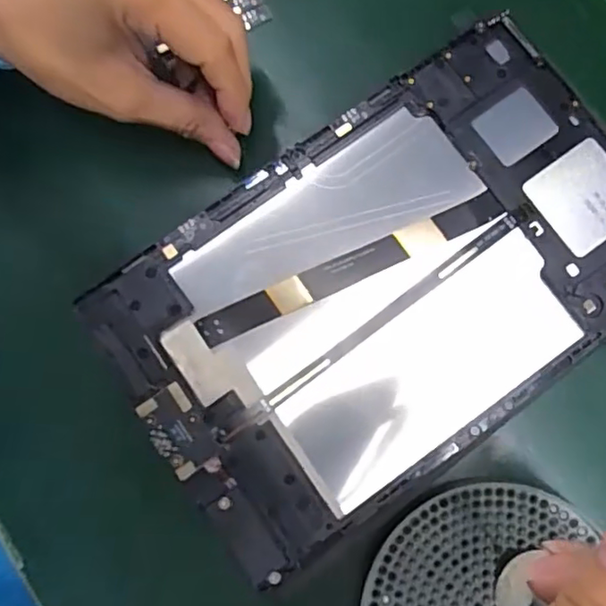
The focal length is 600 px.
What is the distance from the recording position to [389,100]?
0.271 m

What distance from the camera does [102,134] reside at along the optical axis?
1.058ft

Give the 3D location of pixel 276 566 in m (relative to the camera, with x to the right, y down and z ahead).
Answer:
(-0.009, 0.108, 0.253)

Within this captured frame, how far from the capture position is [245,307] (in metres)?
0.272

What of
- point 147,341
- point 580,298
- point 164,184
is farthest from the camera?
point 164,184

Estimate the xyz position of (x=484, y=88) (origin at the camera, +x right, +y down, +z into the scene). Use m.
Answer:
(0.085, -0.099, 0.267)

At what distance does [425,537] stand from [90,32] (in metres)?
0.251

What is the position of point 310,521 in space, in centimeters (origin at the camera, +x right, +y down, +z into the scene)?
(0.4, 9.0, 25.2)

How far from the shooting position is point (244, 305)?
0.272 m

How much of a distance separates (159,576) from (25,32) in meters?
0.236

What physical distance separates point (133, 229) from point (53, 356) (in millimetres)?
72

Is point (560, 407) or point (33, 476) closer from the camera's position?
point (560, 407)

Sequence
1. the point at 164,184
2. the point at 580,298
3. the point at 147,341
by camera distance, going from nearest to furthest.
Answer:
the point at 580,298
the point at 147,341
the point at 164,184

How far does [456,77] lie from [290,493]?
0.655ft

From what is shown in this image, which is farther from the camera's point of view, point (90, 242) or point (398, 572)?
point (90, 242)

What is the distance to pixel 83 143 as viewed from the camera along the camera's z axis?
32.4 centimetres

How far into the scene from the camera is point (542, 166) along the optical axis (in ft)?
0.854

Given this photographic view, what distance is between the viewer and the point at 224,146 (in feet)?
0.936

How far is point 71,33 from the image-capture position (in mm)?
247

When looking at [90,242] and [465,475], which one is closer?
[465,475]

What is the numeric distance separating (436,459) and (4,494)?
20.1 cm

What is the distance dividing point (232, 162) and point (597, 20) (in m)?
0.202

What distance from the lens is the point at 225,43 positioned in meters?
0.251
